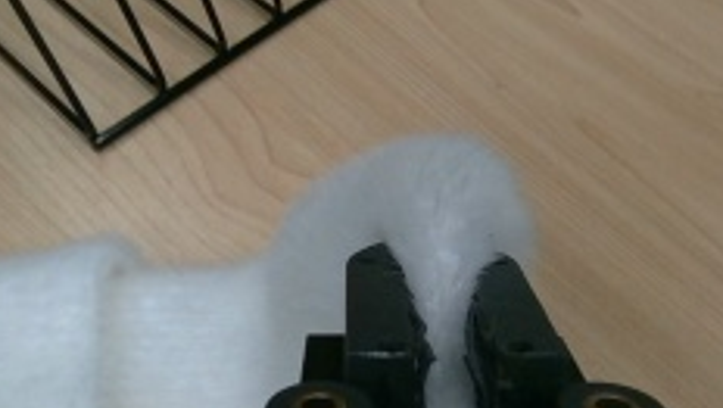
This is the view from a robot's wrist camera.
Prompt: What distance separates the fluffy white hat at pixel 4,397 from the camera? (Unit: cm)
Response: About 19.8 cm.

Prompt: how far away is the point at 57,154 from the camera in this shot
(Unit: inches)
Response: About 9.9 in.

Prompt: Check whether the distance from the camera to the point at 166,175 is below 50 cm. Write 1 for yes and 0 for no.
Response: 1

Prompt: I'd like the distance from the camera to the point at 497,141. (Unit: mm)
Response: About 274 mm.

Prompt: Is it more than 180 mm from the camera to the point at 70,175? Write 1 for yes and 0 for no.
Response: 1

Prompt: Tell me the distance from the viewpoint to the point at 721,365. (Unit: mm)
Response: About 233 mm.

